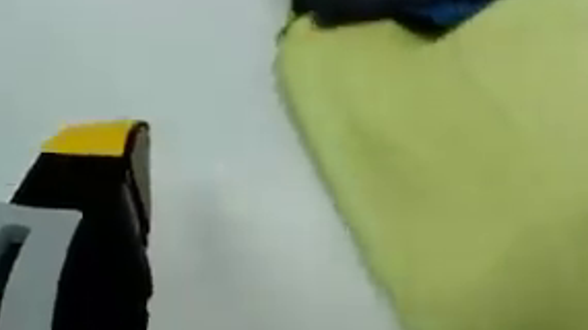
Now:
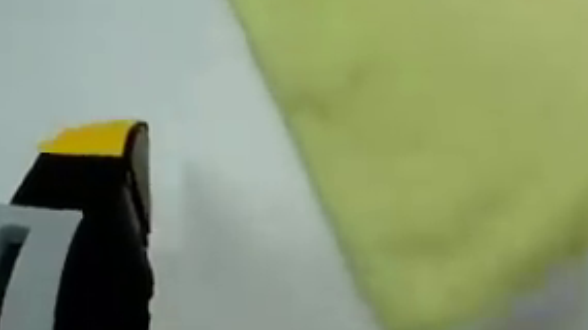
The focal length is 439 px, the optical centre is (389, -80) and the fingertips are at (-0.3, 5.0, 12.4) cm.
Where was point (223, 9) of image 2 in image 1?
[323, 206]
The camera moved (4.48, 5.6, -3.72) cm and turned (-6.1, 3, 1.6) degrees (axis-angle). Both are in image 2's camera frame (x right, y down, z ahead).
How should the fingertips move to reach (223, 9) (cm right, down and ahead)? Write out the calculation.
Match in image 1: (323, 206)
Lens distortion: too large to triangulate
Depth ≈ 17.2 cm
Right of the camera ≈ -6.9 cm
Down from the camera ≈ 3.7 cm
Offset = (right, down, depth) - fingertips = (-6.9, 3.7, 17.2) - (-0.3, 5.0, 12.4) = (-6.6, -1.3, 4.8) cm
Between the fingers? no
